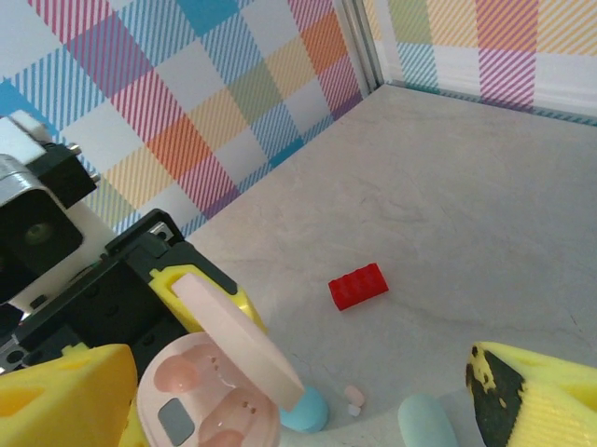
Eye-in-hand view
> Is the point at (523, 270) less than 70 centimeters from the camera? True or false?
True
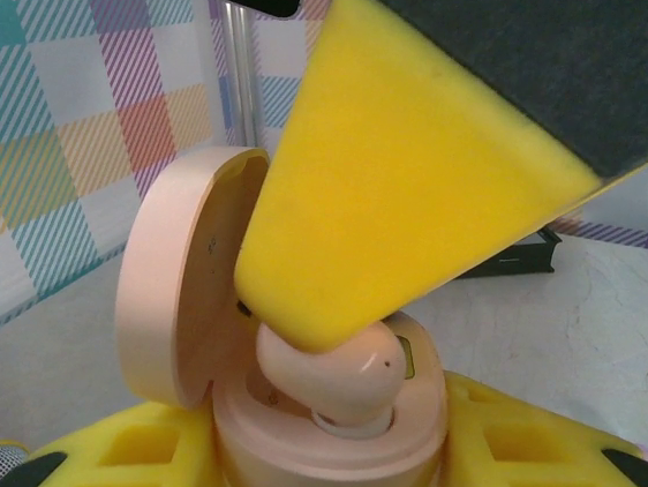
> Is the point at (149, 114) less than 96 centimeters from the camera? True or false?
True
